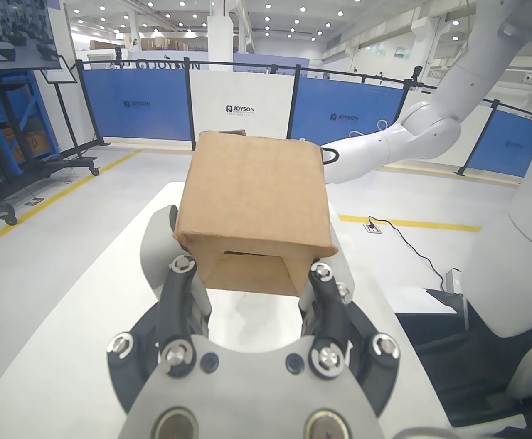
### Grasp planning: width of the open carton (inches)?
3.0 inches

### Could you estimate how far the open carton is from the camera (inches)?
4.1 inches

